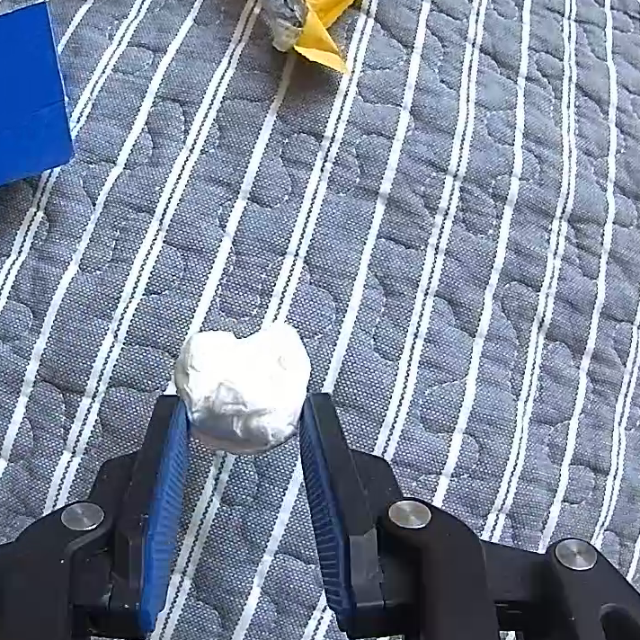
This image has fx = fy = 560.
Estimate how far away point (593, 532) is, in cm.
15.1
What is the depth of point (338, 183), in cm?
18.8
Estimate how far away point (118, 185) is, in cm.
18.7
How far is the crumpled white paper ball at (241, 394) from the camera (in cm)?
14.0
